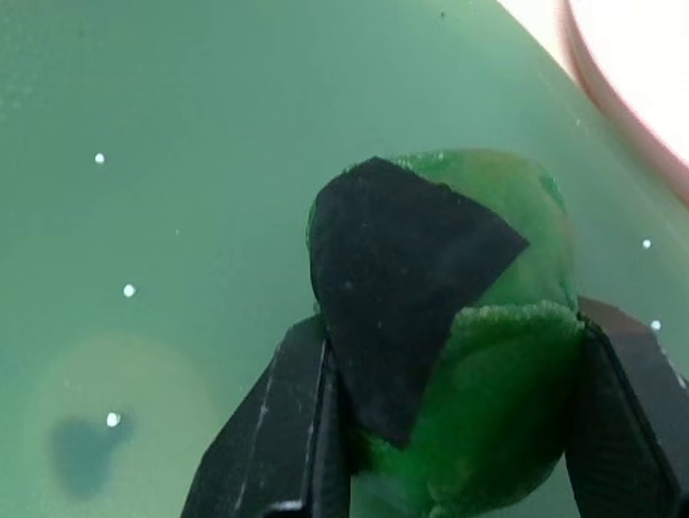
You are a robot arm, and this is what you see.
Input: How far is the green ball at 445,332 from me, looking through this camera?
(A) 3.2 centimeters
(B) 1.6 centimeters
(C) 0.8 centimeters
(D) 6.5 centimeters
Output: (D)
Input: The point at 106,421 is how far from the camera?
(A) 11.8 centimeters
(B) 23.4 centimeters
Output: (A)
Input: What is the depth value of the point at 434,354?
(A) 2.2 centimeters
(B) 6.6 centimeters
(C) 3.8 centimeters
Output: (B)
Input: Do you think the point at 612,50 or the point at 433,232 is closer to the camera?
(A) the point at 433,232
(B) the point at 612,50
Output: (A)
